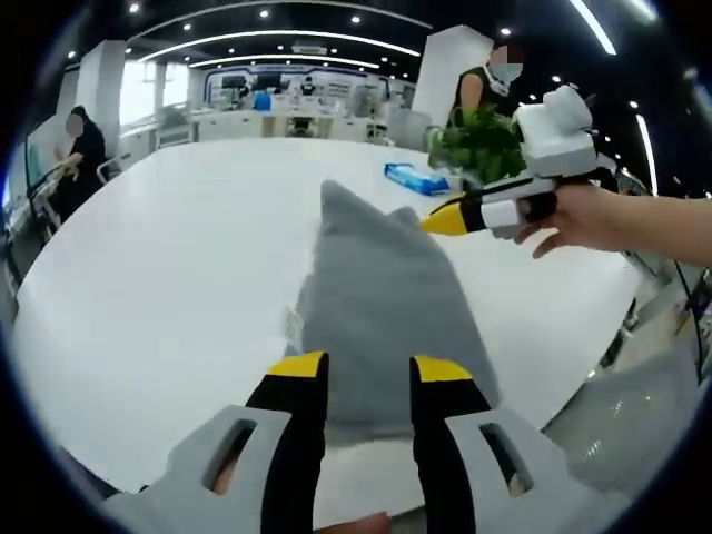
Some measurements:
1. distance camera the point at x=248, y=70
Round it.
3.6 meters
2. So how far is the point at x=337, y=130 from the point at x=225, y=106? Round it.
3.9 meters
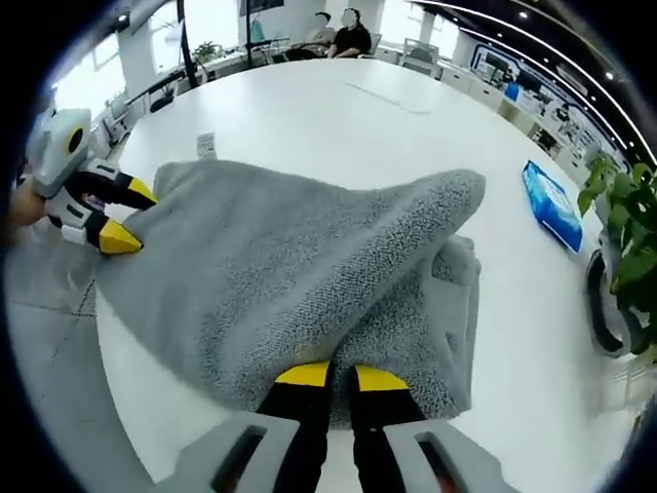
3. distance camera the point at x=182, y=165
Round it.
0.2 meters
4. So how far is the point at x=402, y=113 from the point at x=482, y=277? Round it.
0.3 meters
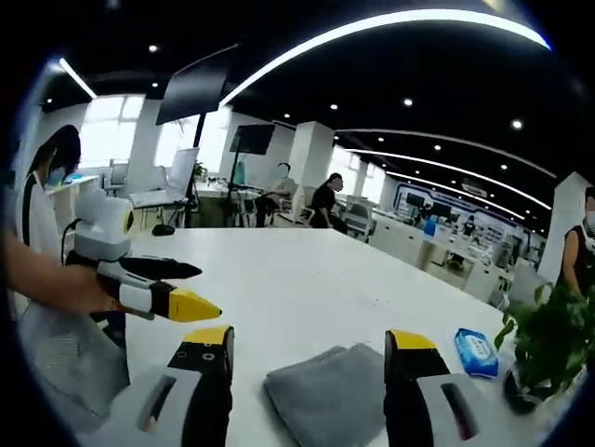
5. distance camera the point at x=152, y=187
Round it.
2.9 meters
6. So how far is the point at x=299, y=301 from the point at x=370, y=182? Round it.
6.0 meters
